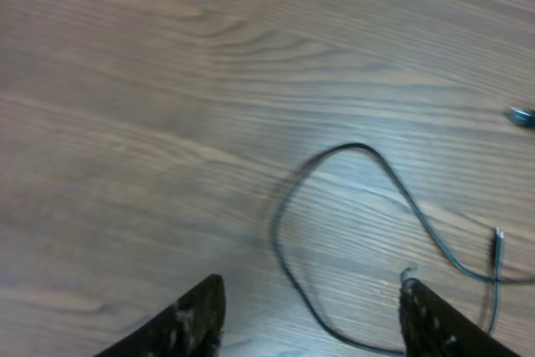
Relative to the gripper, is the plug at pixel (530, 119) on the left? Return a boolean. false
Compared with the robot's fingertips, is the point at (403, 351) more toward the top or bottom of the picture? bottom
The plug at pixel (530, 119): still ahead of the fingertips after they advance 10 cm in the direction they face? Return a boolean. true
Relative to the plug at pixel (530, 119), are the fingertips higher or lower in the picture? lower
